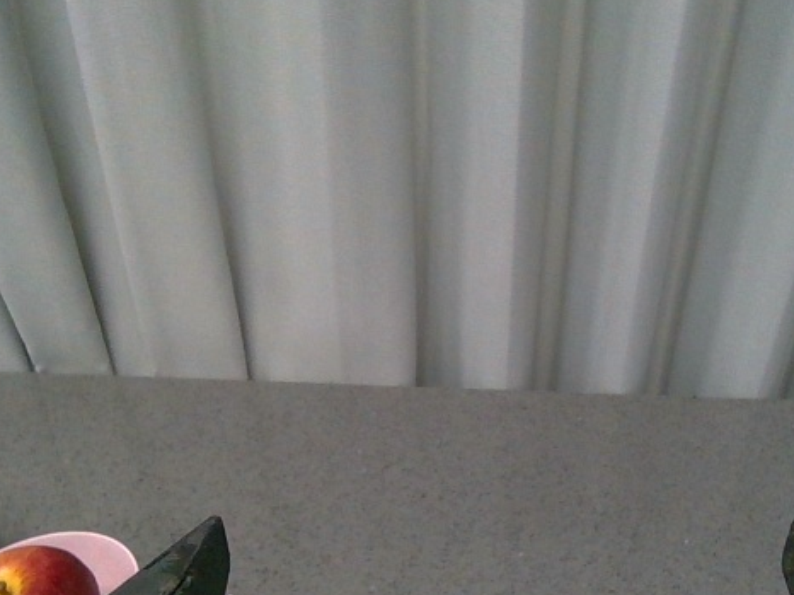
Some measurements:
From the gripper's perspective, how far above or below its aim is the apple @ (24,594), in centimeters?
Nudge it 20.4 centimeters down.

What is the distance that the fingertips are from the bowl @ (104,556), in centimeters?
41.5 centimeters from the fingertips.

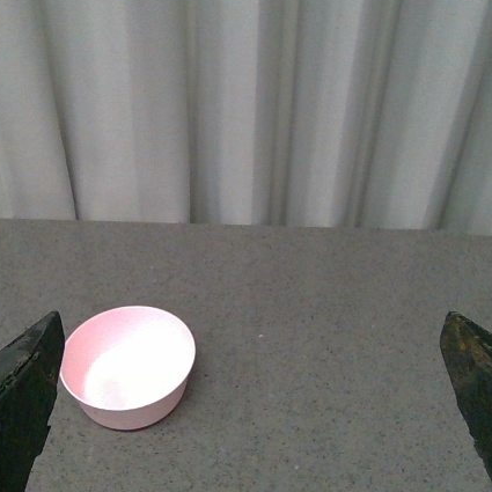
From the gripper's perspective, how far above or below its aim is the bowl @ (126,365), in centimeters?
Nudge it 28.7 centimeters down.

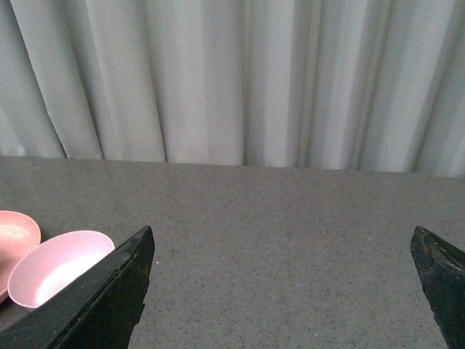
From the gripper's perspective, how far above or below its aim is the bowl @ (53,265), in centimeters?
Nudge it 26.5 centimeters down.

